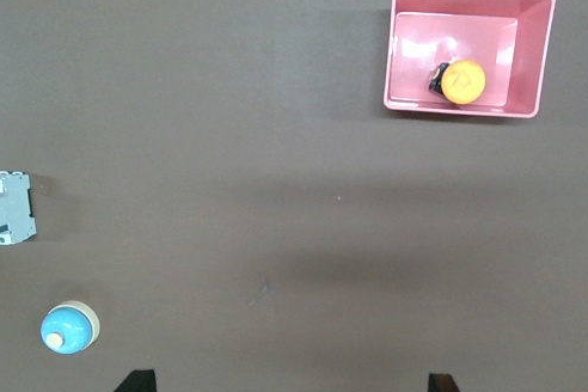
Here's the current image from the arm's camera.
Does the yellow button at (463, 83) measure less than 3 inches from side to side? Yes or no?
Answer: Yes.
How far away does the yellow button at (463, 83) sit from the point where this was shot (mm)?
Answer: Roughly 417 millimeters.
